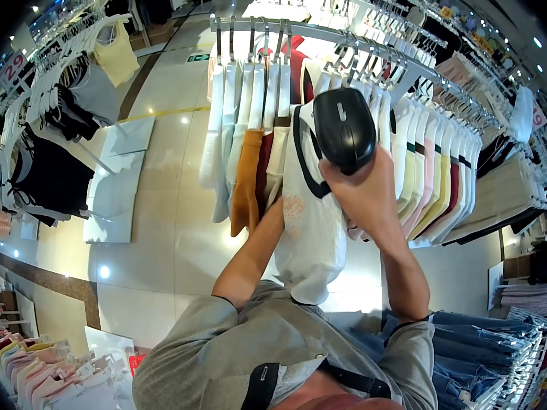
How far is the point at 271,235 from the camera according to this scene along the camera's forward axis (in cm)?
42.7

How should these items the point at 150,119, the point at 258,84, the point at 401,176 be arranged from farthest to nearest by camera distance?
the point at 150,119 > the point at 401,176 > the point at 258,84

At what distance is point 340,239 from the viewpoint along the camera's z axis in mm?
227

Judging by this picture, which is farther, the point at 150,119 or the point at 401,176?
the point at 150,119

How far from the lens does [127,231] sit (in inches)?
58.06

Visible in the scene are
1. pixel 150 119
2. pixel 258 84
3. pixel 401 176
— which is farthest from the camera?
pixel 150 119

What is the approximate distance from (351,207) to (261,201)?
0.840ft

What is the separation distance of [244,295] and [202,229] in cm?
125.7

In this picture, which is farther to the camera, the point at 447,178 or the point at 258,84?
the point at 447,178

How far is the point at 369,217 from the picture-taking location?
0.679 feet

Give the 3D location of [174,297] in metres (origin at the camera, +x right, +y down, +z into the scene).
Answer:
(-0.780, 0.704, 1.402)

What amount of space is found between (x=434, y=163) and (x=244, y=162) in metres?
0.425

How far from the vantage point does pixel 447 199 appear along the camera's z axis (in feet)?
1.254

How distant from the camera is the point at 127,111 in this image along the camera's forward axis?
1968mm

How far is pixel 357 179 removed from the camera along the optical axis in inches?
8.20

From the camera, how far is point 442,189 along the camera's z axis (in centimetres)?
38.4

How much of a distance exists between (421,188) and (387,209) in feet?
0.876

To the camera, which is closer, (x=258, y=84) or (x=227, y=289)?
(x=258, y=84)

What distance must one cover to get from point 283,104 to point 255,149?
0.336 feet

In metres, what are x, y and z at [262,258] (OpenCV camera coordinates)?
(-0.022, 0.108, 0.419)

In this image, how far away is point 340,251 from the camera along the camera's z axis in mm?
227

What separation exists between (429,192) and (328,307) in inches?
54.41

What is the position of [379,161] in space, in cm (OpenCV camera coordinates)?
(11.2, -4.7, 20.0)
